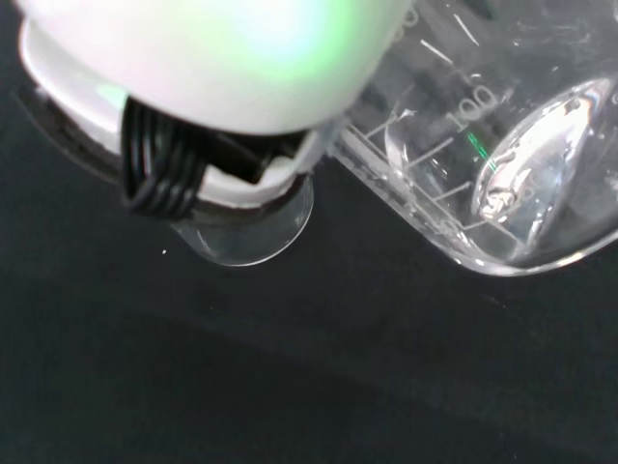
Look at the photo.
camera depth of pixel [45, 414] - 25.1 cm
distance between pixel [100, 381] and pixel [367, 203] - 13.8 cm
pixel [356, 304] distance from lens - 24.3 cm
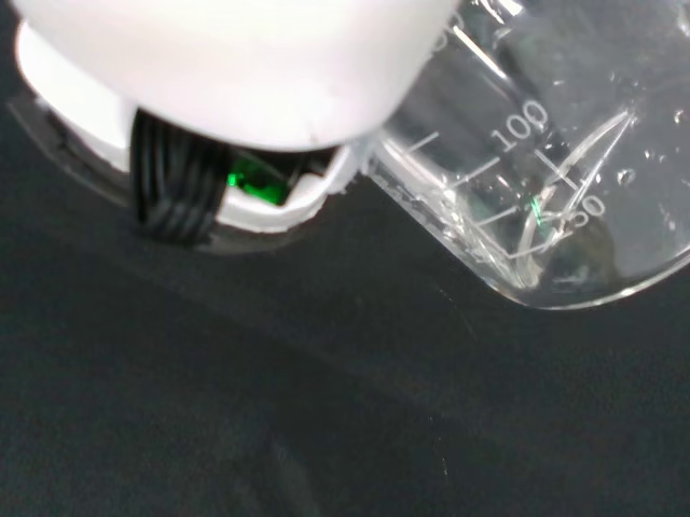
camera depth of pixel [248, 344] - 24.8 cm
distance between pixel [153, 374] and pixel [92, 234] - 5.7 cm
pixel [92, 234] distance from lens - 24.6 cm
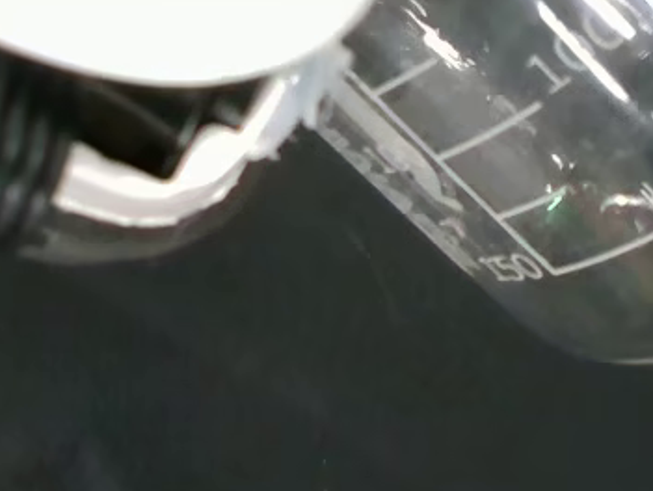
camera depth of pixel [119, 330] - 27.1 cm
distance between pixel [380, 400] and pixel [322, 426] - 1.8 cm
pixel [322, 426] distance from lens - 29.2 cm
